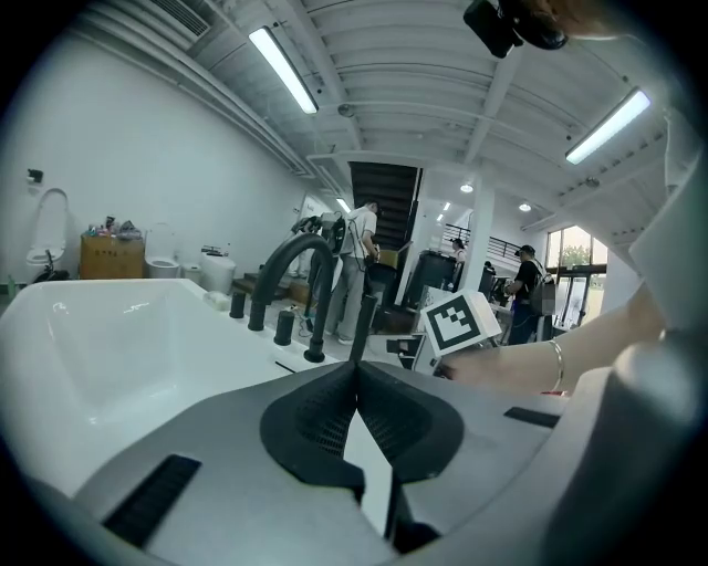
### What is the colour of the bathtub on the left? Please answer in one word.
White

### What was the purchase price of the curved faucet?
The price of the faucet cannot be determined from the photo.

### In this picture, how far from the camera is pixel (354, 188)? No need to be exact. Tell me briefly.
The distance from the camera to pixel (354, 188) is 13 feet.

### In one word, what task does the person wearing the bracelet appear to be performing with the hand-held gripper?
Demonstration

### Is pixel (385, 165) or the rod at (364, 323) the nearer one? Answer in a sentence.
Comparing pixel (385, 165) with the rod at (364, 323), the nearer to the camera is the rod at (364, 323).

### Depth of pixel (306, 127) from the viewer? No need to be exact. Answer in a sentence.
Relative to the camera, pixel (306, 127) sits at a depth of 8 feet.

